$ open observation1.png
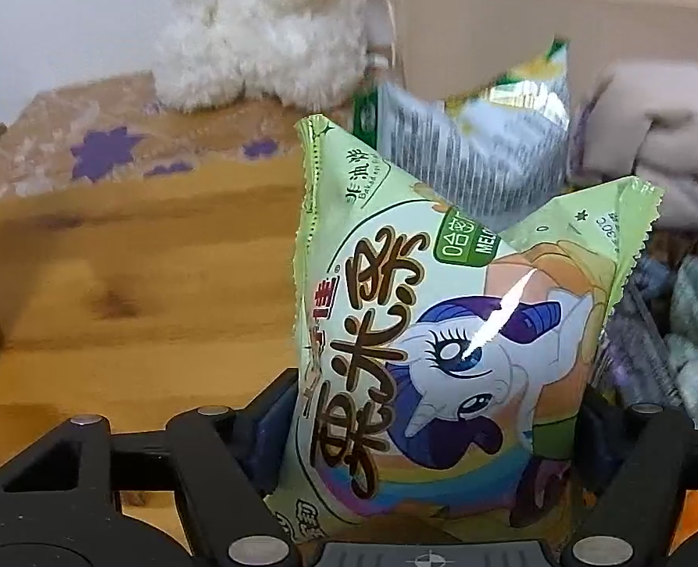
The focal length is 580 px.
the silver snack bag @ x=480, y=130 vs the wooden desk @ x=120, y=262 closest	silver snack bag
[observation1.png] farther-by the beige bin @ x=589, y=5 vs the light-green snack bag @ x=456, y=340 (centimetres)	12
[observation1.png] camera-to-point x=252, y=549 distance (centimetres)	7
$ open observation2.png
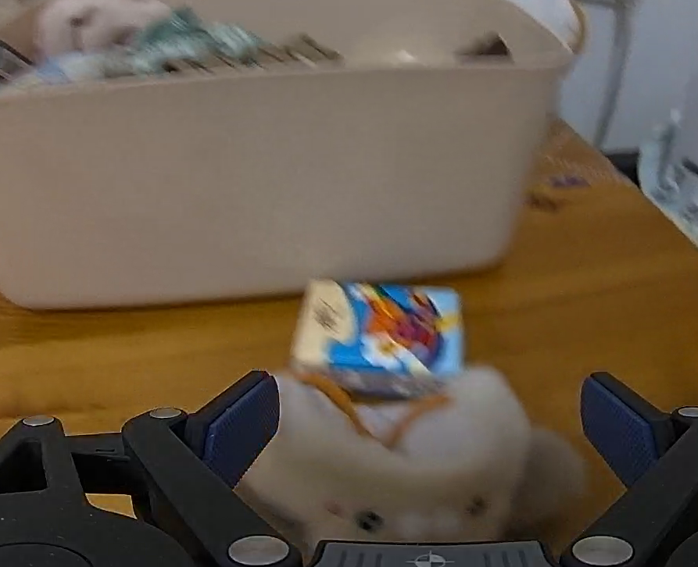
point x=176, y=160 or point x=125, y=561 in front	point x=125, y=561
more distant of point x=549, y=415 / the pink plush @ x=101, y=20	pink plush @ x=101, y=20
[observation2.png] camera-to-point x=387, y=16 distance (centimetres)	37
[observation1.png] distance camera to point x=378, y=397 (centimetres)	11
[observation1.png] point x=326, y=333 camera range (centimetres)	12
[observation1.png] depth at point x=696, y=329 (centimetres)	17
